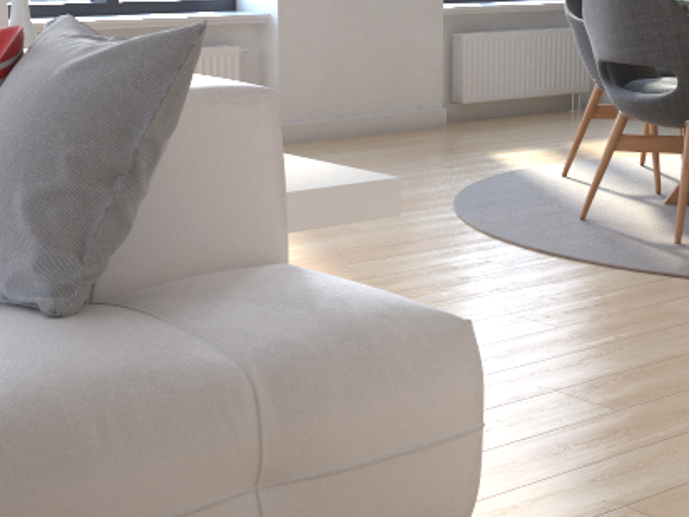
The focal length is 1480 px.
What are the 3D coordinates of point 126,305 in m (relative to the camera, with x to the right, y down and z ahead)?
(-0.34, 0.07, 2.32)

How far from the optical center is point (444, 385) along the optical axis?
2231 millimetres

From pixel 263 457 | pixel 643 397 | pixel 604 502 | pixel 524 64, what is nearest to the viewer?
pixel 263 457

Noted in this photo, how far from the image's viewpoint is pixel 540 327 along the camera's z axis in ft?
12.3

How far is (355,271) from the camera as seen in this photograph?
4355 millimetres

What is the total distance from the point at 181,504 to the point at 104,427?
0.53 feet

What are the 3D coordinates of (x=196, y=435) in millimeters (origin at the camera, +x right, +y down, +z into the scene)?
(-193, 231, 1981)

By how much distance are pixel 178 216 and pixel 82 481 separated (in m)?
0.71

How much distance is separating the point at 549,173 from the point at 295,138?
55.2 inches

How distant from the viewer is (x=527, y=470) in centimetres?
277

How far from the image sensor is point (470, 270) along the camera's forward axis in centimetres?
437

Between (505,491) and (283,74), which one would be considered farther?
(283,74)

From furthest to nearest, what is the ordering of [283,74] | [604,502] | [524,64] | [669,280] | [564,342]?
[524,64] → [283,74] → [669,280] → [564,342] → [604,502]

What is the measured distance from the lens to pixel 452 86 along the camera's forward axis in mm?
7619

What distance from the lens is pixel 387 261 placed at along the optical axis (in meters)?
4.48

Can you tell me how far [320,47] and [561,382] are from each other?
12.7 feet

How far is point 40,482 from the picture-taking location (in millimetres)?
1853

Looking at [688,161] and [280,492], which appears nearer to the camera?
[280,492]

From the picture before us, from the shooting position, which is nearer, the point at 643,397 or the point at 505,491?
the point at 505,491

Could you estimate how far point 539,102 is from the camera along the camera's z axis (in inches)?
316

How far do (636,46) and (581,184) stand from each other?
3.80 feet

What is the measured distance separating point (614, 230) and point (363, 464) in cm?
289

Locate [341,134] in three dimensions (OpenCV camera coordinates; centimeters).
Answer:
(-1, -59, 706)
